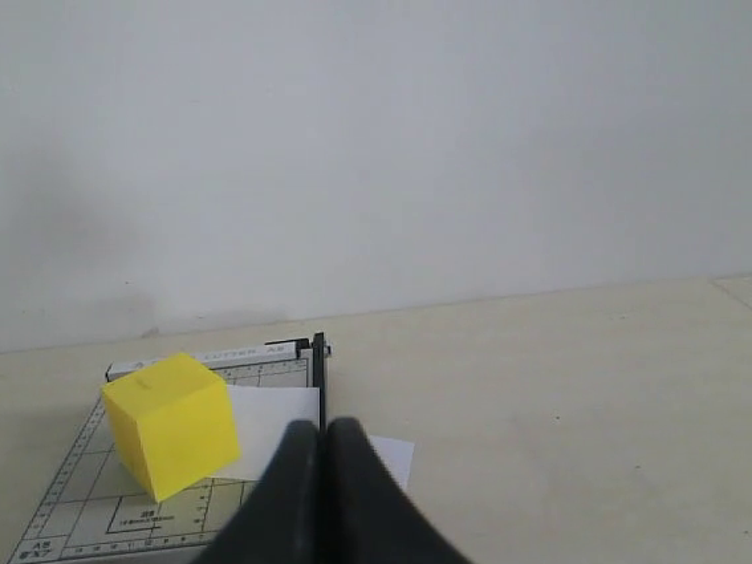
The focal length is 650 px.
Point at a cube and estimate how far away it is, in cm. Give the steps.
Position in the image: (170, 412)
Opposite edges: (148, 366), (198, 479)
Apparent size = sqrt((198 - 148)^2 + (479 - 366)^2) = 124 px
Physical size: about 8.2 cm
Depth = focal length * physical size / apparent size = 650 * 8.2 / 124 = 43.0 cm
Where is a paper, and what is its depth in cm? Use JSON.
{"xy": [264, 410], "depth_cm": 48.6}
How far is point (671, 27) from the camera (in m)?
0.585
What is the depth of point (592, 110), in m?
0.616
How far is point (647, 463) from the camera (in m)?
0.439
